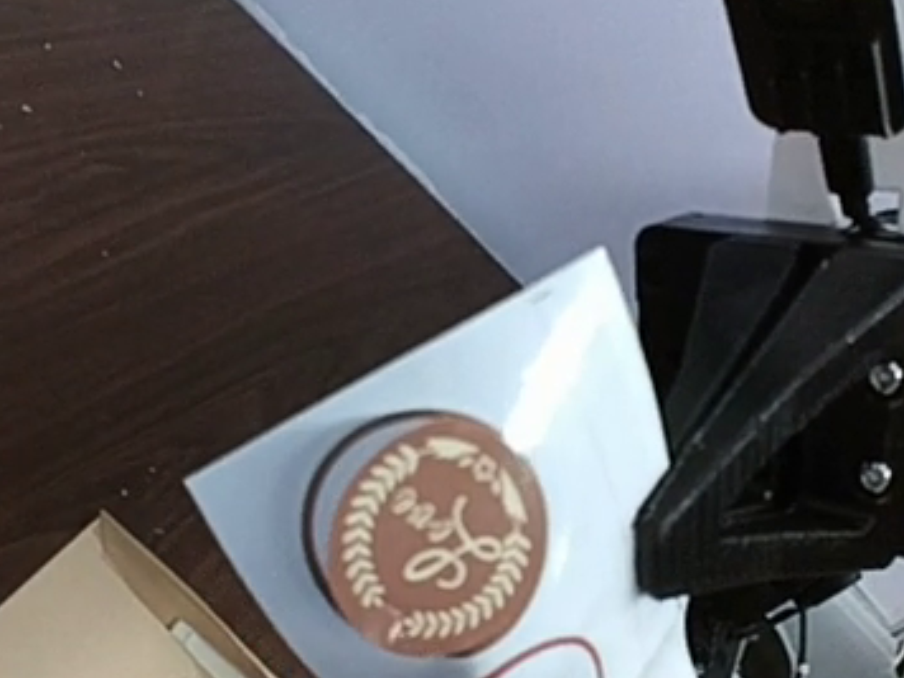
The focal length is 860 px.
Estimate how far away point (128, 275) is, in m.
0.467
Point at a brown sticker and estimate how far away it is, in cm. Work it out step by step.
Location: (435, 552)
Edge pixels: (421, 656), (451, 414)
Span in pixels = √((451 - 421)² + (656 - 414)²) = 244 px
Physical span ≈ 2.9 cm
Depth = focal length · physical span / span in pixels = 860 · 2.9 / 244 = 10.2 cm
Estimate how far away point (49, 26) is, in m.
0.553
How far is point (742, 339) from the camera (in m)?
0.145
